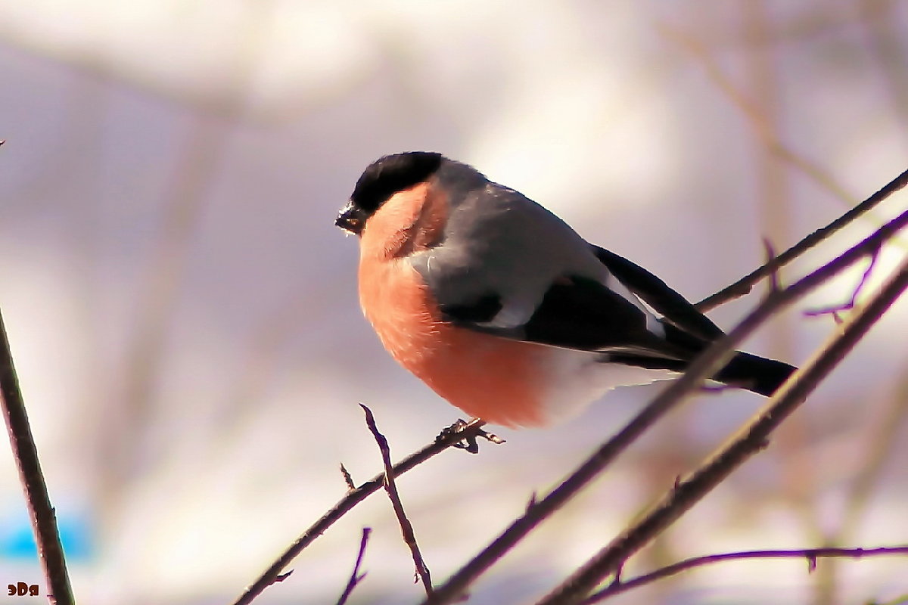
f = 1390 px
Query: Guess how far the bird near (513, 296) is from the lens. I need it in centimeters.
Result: 41.4
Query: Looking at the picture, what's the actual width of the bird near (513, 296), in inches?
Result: 2.6
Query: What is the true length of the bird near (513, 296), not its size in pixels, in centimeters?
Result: 14.2
